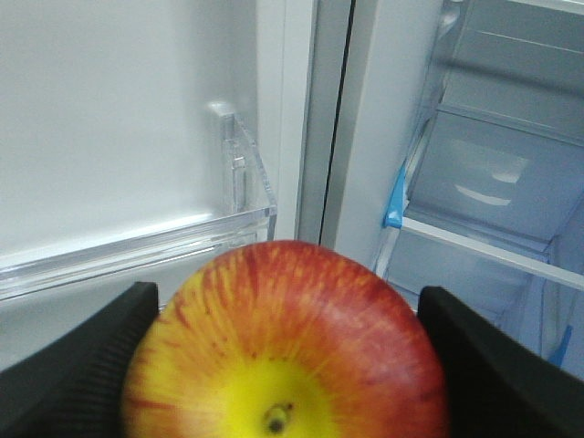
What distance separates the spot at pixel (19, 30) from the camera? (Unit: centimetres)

18.1 centimeters.

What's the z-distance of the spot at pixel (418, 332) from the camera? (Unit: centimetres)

9.6 centimeters.

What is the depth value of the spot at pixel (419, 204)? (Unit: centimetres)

104.5 centimeters.

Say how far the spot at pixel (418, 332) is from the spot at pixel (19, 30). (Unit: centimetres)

18.4 centimeters.

